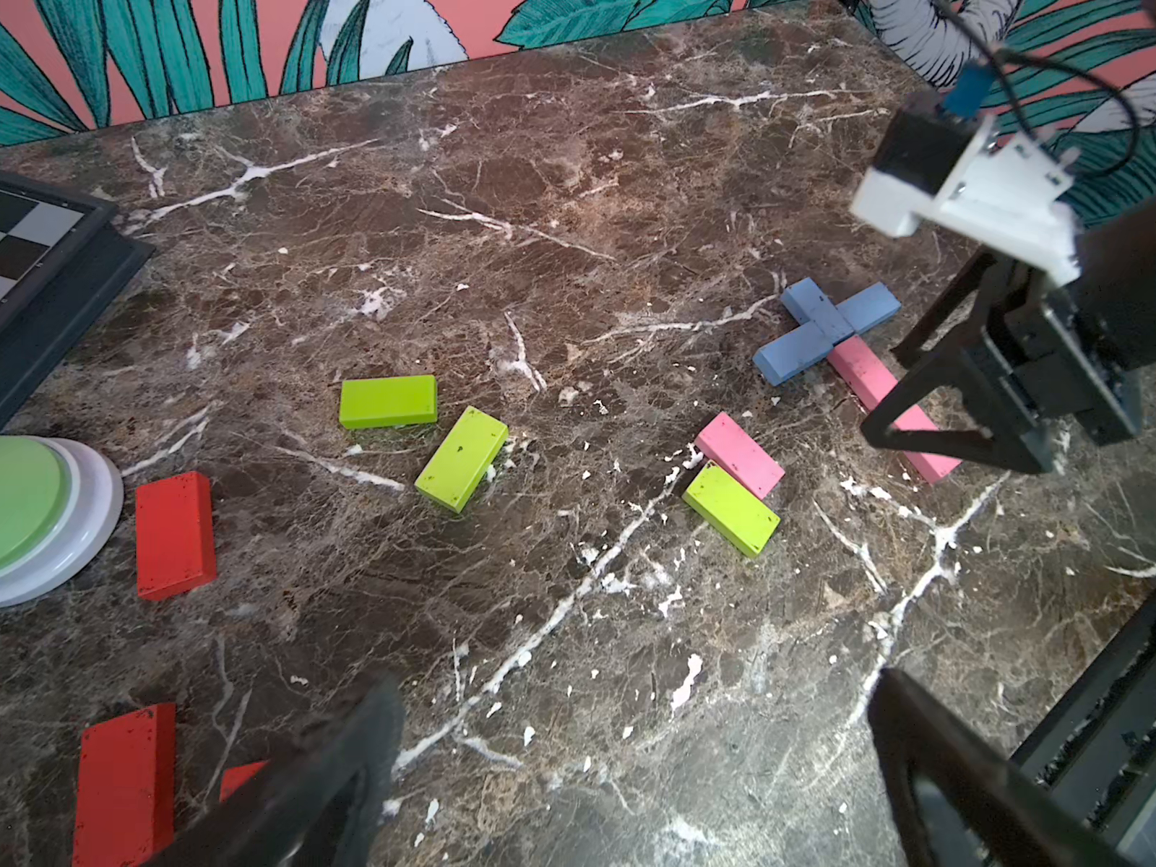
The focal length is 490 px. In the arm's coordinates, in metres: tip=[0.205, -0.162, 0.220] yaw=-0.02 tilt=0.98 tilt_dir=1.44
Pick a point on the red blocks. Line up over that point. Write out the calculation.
Red blocks: pixel (173, 536)
Where the gripper would land: (574, 700)
Error right in the picture ~ -0.227 m
Error up in the picture ~ 0.074 m
Picture right, in the arm's axes = (cos(yaw), sin(yaw)) = (cos(-0.02), sin(-0.02)) = (1.000, -0.020)
Picture up, in the arm's axes = (-sin(yaw), cos(yaw)) = (0.020, 1.000)
Move = error right * picture right + error up * picture up = -0.227 * (1.000, -0.020) + 0.074 * (0.020, 1.000) = (-0.226, 0.079) m
Goal = tip + move = (0.205, -0.162) + (-0.226, 0.079) = (-0.021, -0.083) m
Distance to move = sqrt((-0.226)**2 + 0.079**2) = 0.239 m
Lined up before the move (within 0.02 m)? 0.239 >= 0.02, so no
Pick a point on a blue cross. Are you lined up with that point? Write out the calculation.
Blue cross: pixel (827, 326)
Where the gripper would land: (574, 700)
Error right in the picture ~ 0.195 m
Error up in the picture ~ 0.257 m
Picture right, in the arm's axes = (cos(yaw), sin(yaw)) = (cos(-0.02), sin(-0.02)) = (1.000, -0.020)
Picture up, in the arm's axes = (-sin(yaw), cos(yaw)) = (0.020, 1.000)
Move = error right * picture right + error up * picture up = 0.195 * (1.000, -0.020) + 0.257 * (0.020, 1.000) = (0.200, 0.253) m
Goal = tip + move = (0.205, -0.162) + (0.200, 0.253) = (0.405, 0.091) m
Distance to move = sqrt(0.200**2 + 0.253**2) = 0.323 m
Lined up (within 0.02 m)? 0.323 >= 0.02, so no
